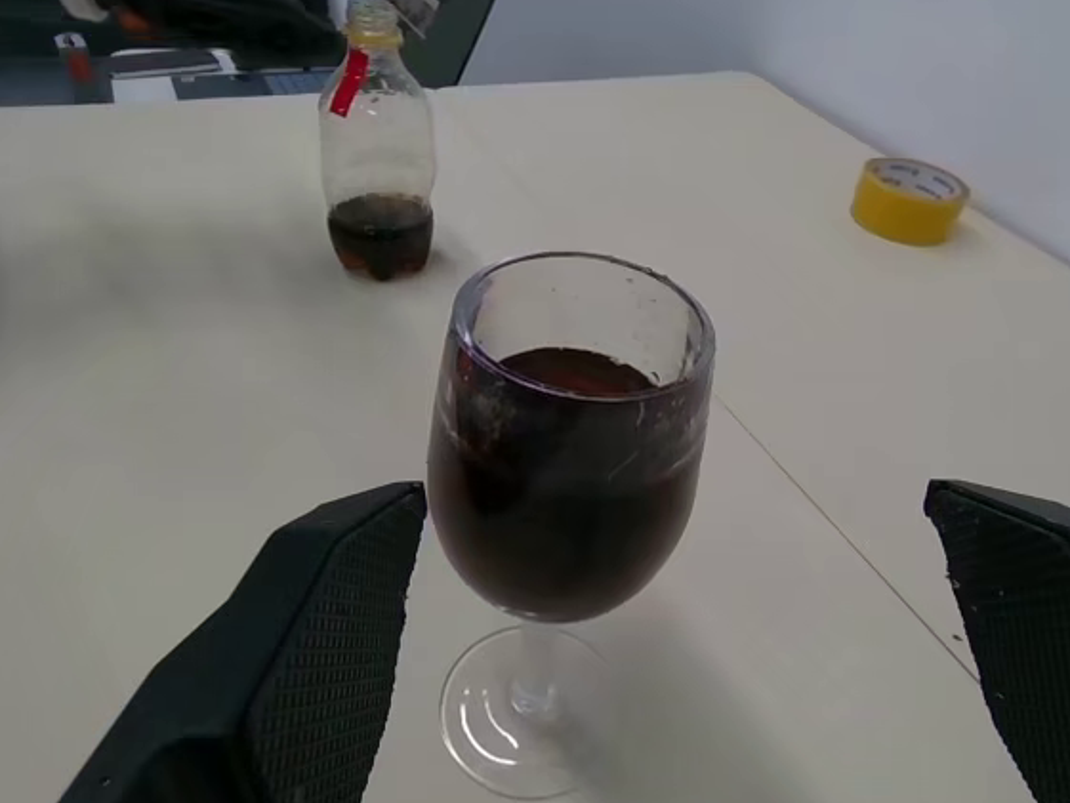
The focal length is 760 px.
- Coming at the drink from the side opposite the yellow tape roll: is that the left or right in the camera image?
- left
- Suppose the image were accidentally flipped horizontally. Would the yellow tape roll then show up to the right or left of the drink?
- left
